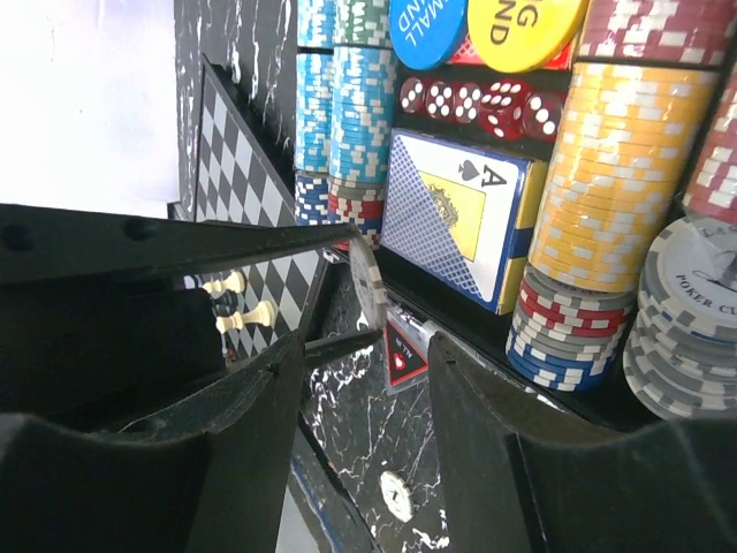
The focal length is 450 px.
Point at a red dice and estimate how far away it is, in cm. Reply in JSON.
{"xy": [544, 108], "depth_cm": 16.7}
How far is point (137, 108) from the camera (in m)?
0.706
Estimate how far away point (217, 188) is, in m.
0.530
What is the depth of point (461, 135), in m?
0.212
